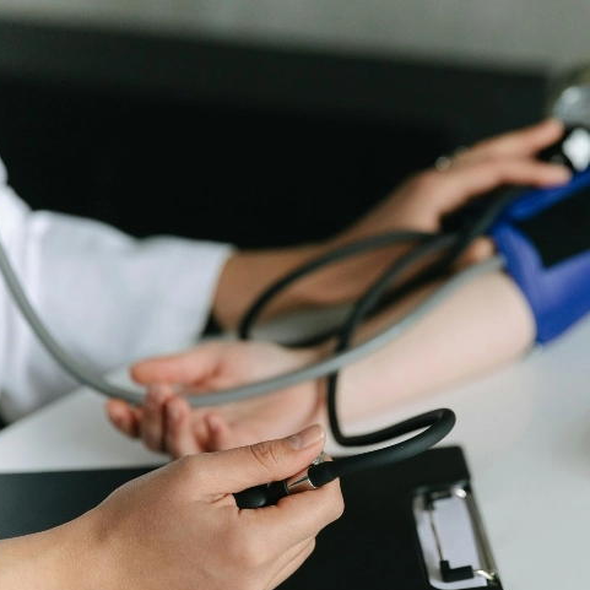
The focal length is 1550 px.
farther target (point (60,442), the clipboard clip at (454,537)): Point (60,442)
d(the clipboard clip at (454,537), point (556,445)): 110 millimetres
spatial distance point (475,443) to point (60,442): 243 millimetres
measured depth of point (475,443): 884 millimetres
